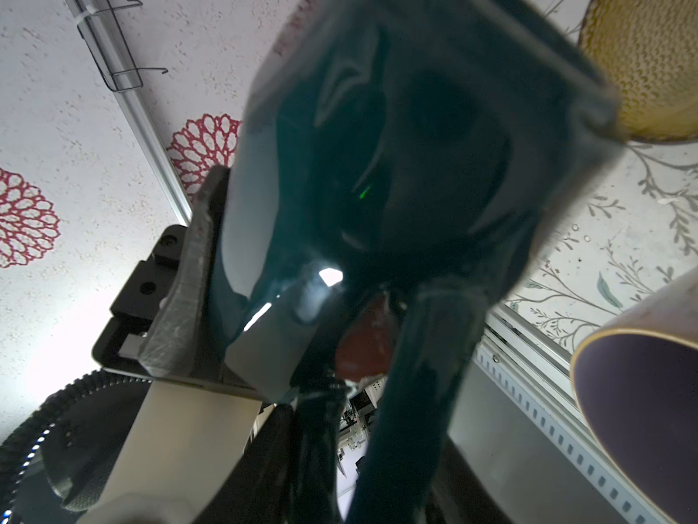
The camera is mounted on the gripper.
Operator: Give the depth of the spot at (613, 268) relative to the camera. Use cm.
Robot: approx. 22.3 centimeters
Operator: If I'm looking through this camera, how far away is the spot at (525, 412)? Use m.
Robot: approx. 0.386 meters
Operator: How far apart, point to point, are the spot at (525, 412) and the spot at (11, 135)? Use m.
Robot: approx. 0.836 meters
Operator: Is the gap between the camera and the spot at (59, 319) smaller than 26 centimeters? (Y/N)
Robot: N
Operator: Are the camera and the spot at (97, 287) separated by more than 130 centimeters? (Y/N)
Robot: N
